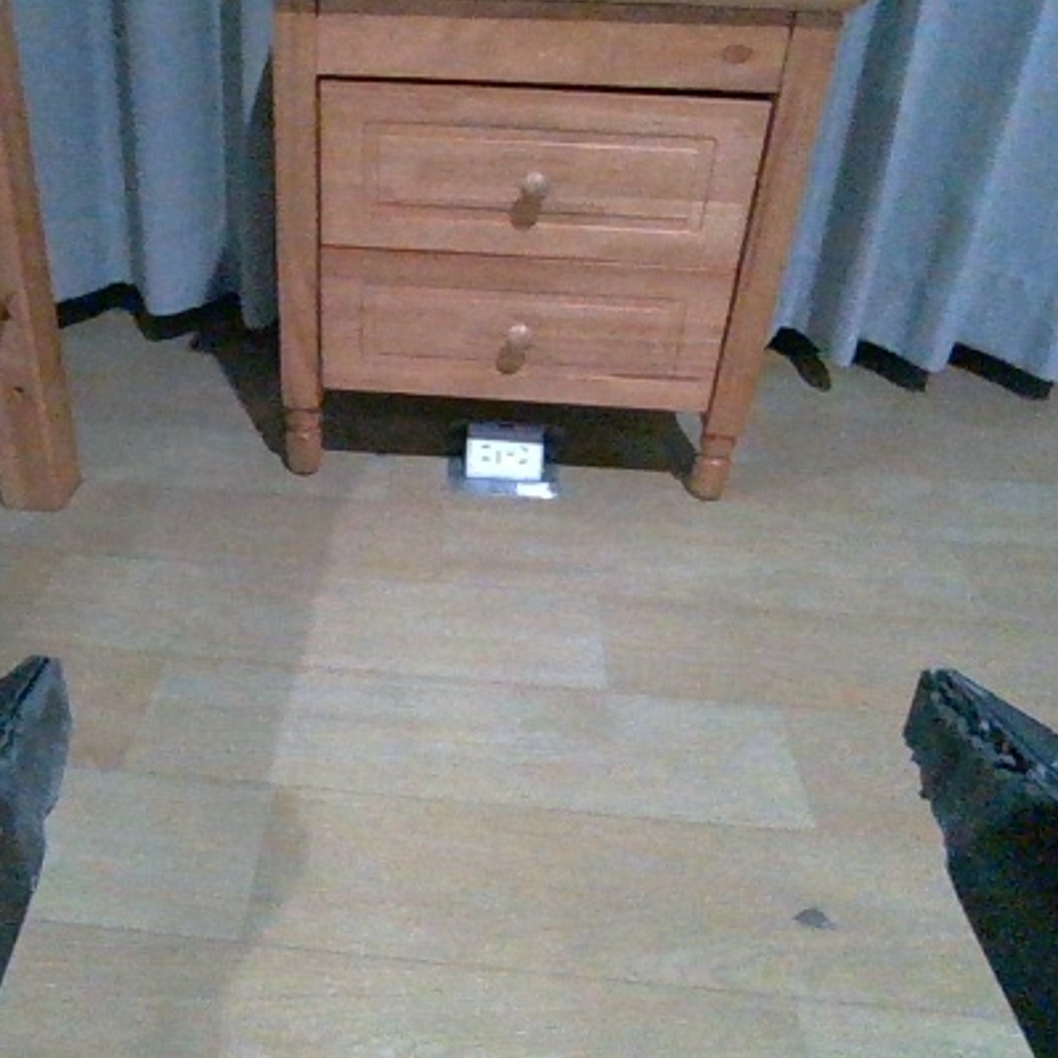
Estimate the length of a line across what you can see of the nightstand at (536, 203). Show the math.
Physical size ≈ 43.8 cm
Edges: (279, 188), (793, 219)
Apparent size = √((793 - 279)² + (219 - 188)²) = 515 px
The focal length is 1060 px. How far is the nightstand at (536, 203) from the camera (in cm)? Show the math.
Depth = focal length × physical size / apparent size = 1060 × 43.8 / 515 = 90.2 cm
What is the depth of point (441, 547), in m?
1.011
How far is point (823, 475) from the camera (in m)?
1.130
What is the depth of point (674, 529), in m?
1.042
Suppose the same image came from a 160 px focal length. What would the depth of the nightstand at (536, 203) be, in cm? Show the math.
Depth = focal length × physical size / apparent size = 160 × 43.8 / 515 = 13.6 cm
